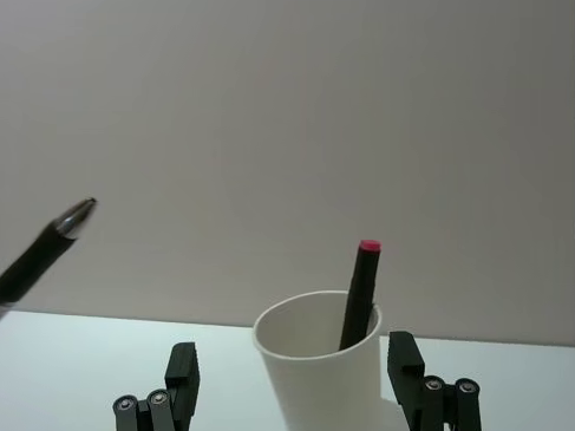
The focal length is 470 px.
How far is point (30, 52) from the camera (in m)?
0.533
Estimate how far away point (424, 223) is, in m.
0.430
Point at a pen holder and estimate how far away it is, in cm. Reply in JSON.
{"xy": [326, 386], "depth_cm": 28.2}
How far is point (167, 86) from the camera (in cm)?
48.4
